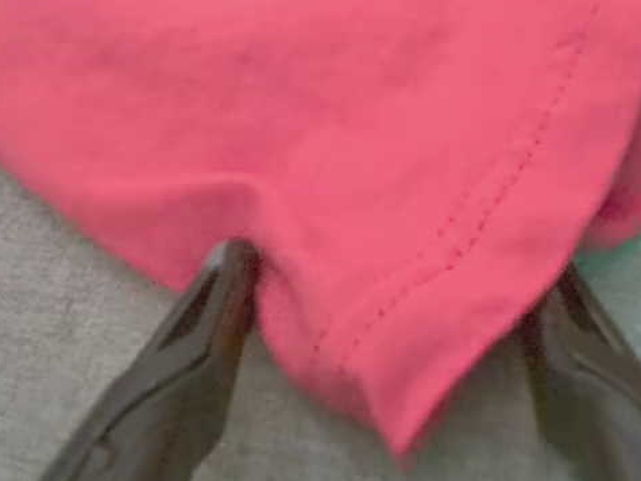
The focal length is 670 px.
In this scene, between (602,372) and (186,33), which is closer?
(602,372)

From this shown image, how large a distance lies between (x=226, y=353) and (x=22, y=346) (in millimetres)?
43

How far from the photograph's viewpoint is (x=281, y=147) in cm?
11.4

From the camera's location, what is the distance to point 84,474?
0.072 metres

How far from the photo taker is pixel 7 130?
133mm

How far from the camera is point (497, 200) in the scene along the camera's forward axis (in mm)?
92

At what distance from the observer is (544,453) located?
80 mm

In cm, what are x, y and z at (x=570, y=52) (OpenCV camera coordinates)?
(3.9, -2.9, 10.0)

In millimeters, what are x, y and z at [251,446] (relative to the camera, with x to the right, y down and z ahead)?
(-9, 28, 93)

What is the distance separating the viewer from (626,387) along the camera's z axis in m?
0.072

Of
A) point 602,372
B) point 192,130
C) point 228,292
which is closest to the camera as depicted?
point 602,372

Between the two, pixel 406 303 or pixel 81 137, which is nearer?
pixel 406 303

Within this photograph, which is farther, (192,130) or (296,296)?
(192,130)

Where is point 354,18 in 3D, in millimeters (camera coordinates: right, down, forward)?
(6, -40, 119)

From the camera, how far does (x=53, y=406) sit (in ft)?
0.349

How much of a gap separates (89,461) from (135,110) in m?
0.071

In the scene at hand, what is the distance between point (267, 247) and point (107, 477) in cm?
4.2

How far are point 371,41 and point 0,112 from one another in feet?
0.247

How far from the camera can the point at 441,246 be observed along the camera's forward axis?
0.302ft

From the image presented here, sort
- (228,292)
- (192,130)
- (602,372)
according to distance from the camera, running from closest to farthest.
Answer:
(602,372)
(228,292)
(192,130)

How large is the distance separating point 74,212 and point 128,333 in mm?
27

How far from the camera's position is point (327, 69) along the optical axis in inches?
4.58

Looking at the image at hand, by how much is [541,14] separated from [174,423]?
84 mm
